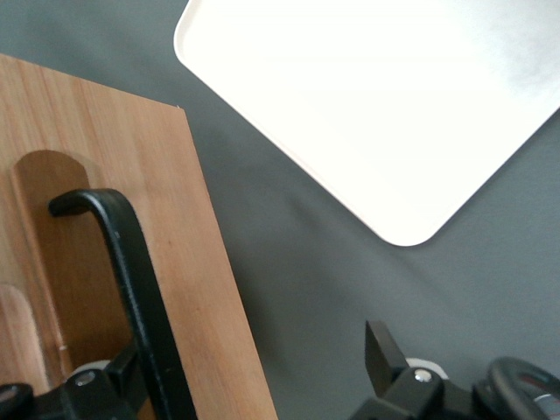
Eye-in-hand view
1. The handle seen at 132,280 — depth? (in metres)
0.108 m
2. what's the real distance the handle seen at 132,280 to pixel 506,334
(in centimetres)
33.4 cm
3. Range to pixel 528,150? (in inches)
11.3 in
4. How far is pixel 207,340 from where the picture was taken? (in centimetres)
19.5 cm
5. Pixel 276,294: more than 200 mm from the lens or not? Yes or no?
yes
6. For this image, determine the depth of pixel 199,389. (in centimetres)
17.8 cm
